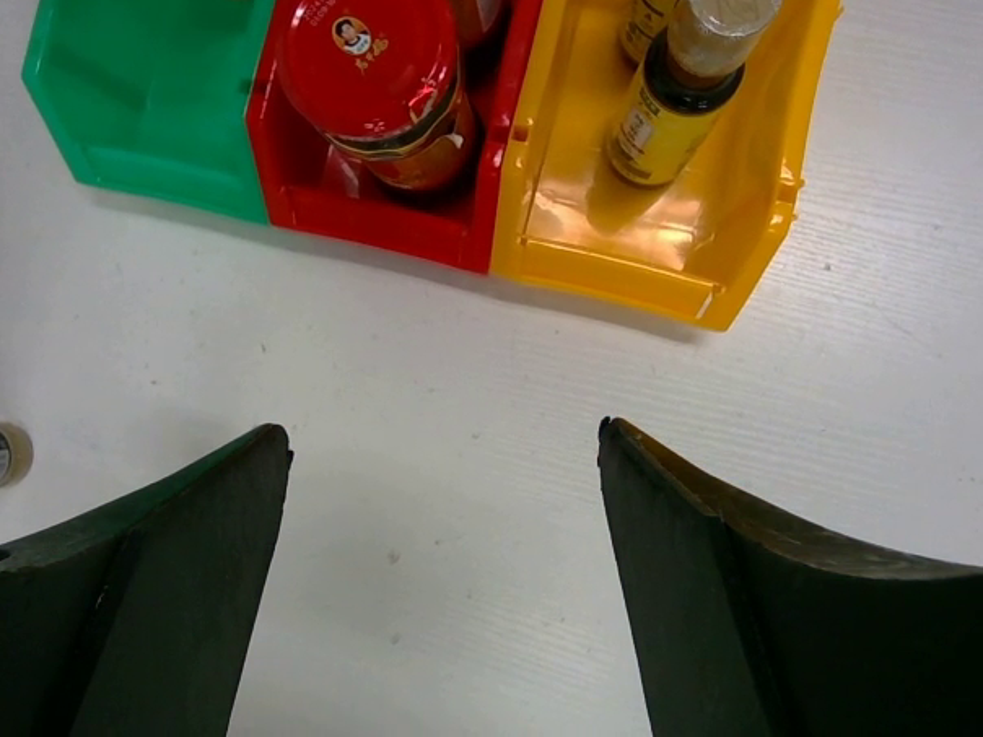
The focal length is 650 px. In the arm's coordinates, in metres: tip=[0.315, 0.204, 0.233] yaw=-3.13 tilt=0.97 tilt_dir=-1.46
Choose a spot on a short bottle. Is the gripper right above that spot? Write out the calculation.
Short bottle: at (692, 74)
Where the gripper would land: (514, 418)
Error right in the picture ≈ 0.074 m
Error up in the picture ≈ 0.118 m
Picture right, in the arm's axes = (cos(yaw), sin(yaw)) = (cos(-3.13), sin(-3.13)) = (-1.000, -0.012)
Picture up, in the arm's axes = (-sin(yaw), cos(yaw)) = (0.012, -1.000)
Move = error right × picture right + error up × picture up = 0.074 × (-1.000, -0.012) + 0.118 × (0.012, -1.000) = (-0.073, -0.119) m
Target = tip + move = (0.315, 0.204) + (-0.073, -0.119) = (0.242, 0.085) m
Length of the move = √((-0.073)² + (-0.119)²) = 0.140 m
Lined up (within 0.02 m)? 0.140 ≥ 0.02, so no
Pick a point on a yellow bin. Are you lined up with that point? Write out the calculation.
Yellow bin: at (684, 249)
Where the gripper would land: (514, 418)
Error right in the picture ≈ 0.092 m
Error up in the picture ≈ 0.087 m
Picture right, in the arm's axes = (cos(yaw), sin(yaw)) = (cos(-3.13), sin(-3.13)) = (-1.000, -0.012)
Picture up, in the arm's axes = (-sin(yaw), cos(yaw)) = (0.012, -1.000)
Move = error right × picture right + error up × picture up = 0.092 × (-1.000, -0.012) + 0.087 × (0.012, -1.000) = (-0.091, -0.088) m
Target = tip + move = (0.315, 0.204) + (-0.091, -0.088) = (0.224, 0.116) m
Length of the move = √((-0.091)² + (-0.088)²) = 0.127 m
Lined up (within 0.02 m)? 0.127 ≥ 0.02, so no
